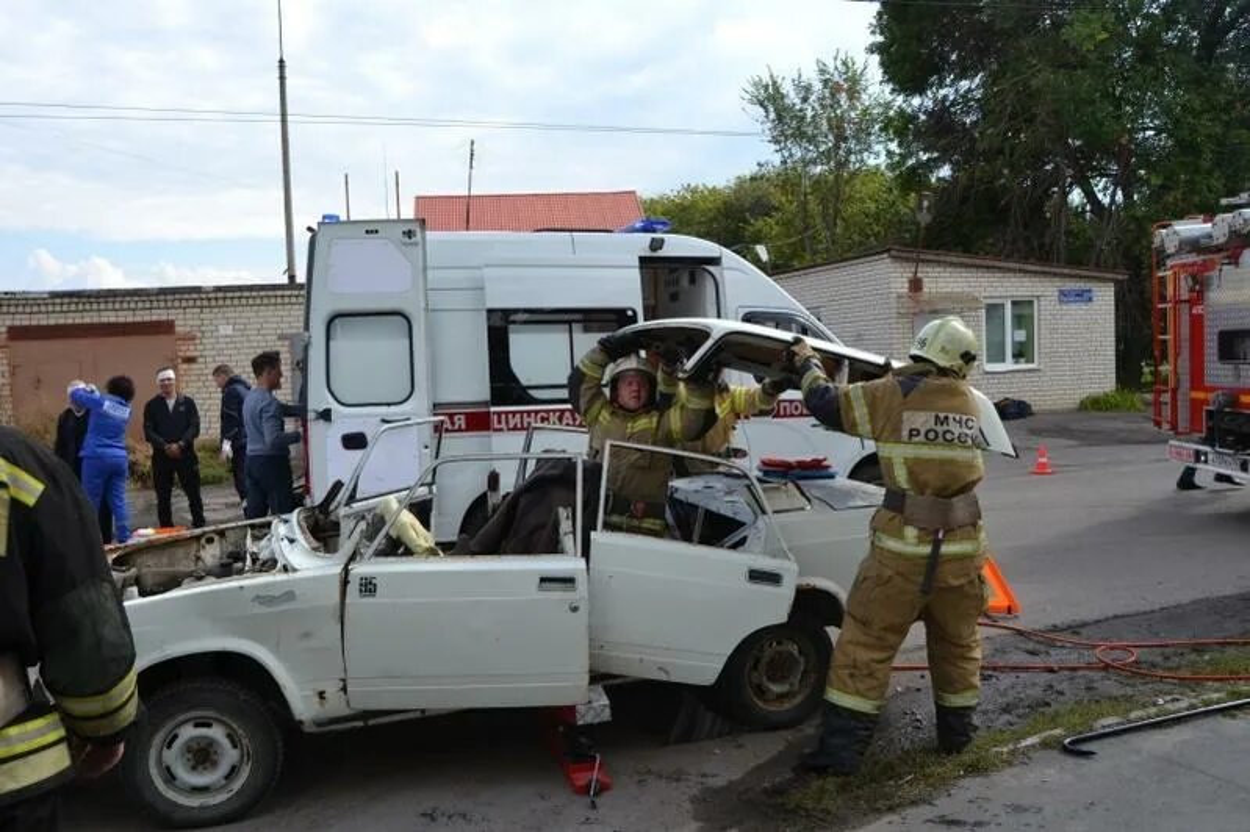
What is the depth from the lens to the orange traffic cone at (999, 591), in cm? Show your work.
Edges: (992, 558), (998, 617)
Physical span parallel to the image plane ~ 38.0 cm
Apparent span = sqrt((998 - 992)**2 + (617 - 558)**2) = 59 px
Focal length ~ 1090 px
Distance = focal length * physical span / apparent span = 1090 * 38.0 / 59 = 702.0 cm
